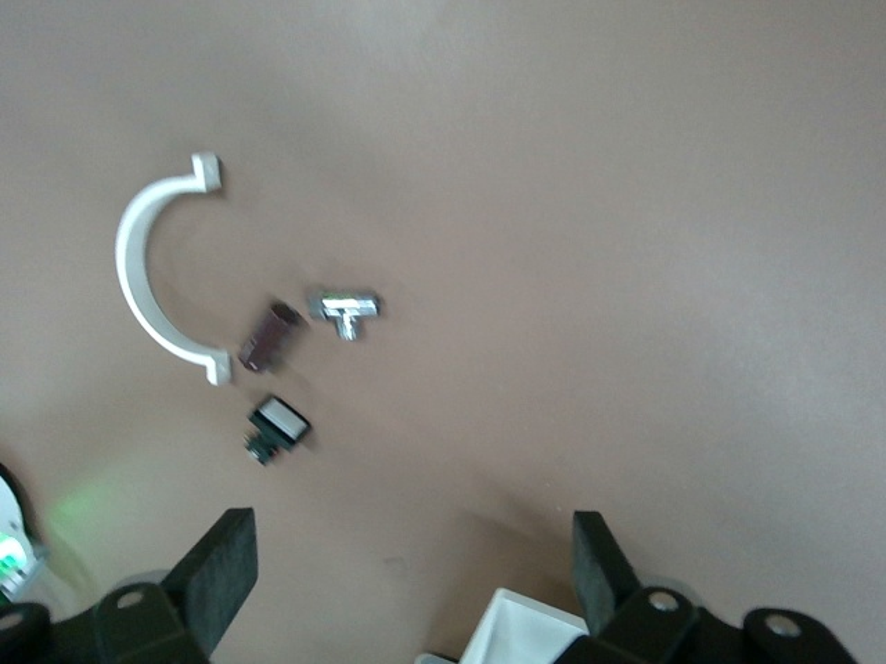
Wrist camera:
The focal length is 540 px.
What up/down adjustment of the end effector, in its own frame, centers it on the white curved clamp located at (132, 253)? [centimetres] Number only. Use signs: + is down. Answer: -11.0
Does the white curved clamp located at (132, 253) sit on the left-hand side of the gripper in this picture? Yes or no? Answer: yes
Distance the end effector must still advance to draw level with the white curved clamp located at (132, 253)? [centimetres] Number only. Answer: 32.4
